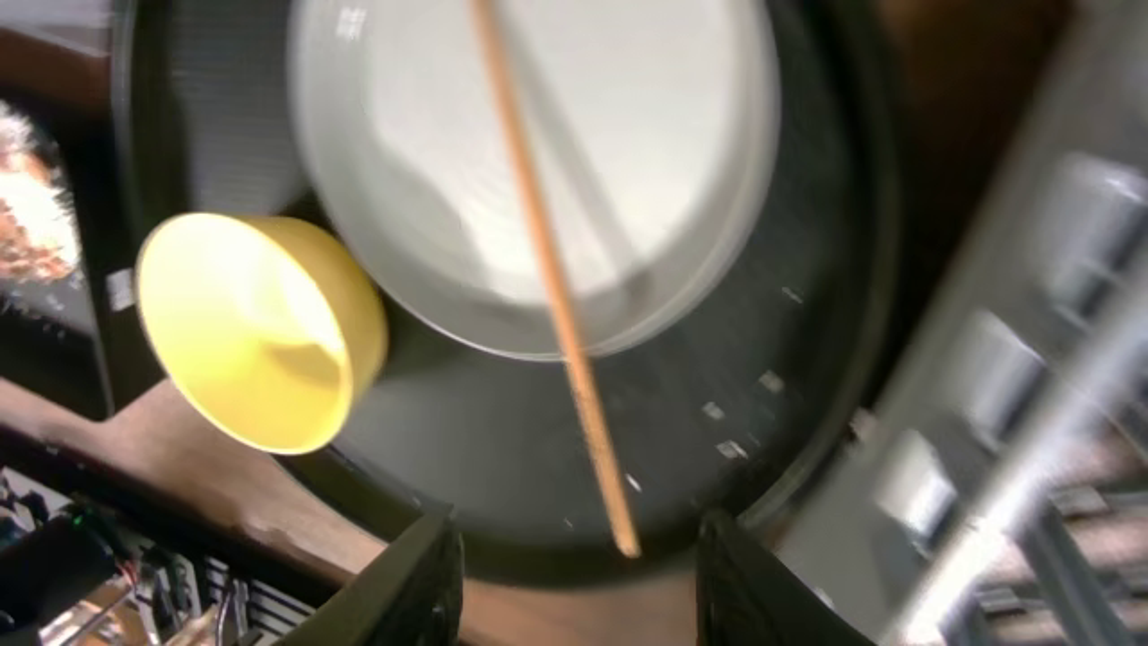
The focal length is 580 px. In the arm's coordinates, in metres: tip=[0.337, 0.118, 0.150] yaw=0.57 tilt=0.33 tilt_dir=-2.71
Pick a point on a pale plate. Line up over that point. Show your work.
Pale plate: at (646, 164)
Where the gripper would land: (692, 284)
Error right in the picture ≈ -0.021 m
Error up in the picture ≈ 0.041 m
Picture right, in the arm's axes = (cos(yaw), sin(yaw)) = (cos(0.57), sin(0.57)) = (0.842, 0.540)
Picture up, in the arm's axes = (-sin(yaw), cos(yaw)) = (-0.540, 0.842)
Move = error right · picture right + error up · picture up = -0.021 · (0.842, 0.540) + 0.041 · (-0.540, 0.842) = (-0.040, 0.023) m
Goal = tip + move = (0.337, 0.118) + (-0.040, 0.023) = (0.297, 0.141) m
Distance to move = √((-0.040)² + 0.023²) = 0.046 m
Lined up already (within 0.02 m)? 0.046 ≥ 0.02, so no
